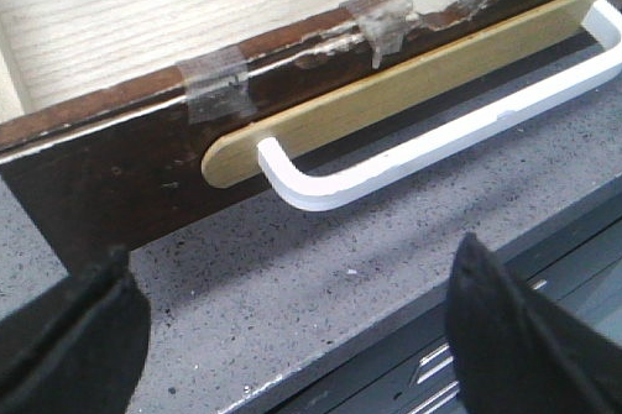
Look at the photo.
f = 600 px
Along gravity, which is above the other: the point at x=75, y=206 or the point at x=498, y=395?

The point at x=498, y=395 is higher.

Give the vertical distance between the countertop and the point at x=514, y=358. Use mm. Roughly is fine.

It's 228 mm up.

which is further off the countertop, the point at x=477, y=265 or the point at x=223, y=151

It's the point at x=477, y=265.

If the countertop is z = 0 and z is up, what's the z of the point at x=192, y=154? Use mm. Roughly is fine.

It's 158 mm up.

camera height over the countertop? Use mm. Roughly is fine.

It's 319 mm up.

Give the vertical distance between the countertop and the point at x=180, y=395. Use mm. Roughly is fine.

It's 0 mm up.

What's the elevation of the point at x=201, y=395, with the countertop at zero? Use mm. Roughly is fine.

It's 0 mm up.

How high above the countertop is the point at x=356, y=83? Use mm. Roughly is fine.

Its height is 161 mm.

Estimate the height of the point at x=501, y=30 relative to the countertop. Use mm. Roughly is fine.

It's 159 mm up.

